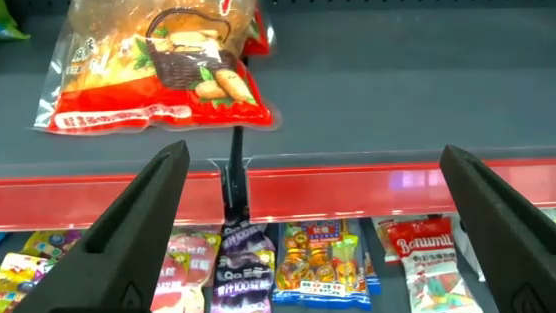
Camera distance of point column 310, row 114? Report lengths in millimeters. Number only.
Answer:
275
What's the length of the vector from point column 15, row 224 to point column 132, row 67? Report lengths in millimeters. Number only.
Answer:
141
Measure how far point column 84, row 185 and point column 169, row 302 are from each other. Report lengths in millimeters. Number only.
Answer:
390
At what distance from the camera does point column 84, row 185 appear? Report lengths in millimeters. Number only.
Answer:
233
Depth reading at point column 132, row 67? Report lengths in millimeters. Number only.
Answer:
253
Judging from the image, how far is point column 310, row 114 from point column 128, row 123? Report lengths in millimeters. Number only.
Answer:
145
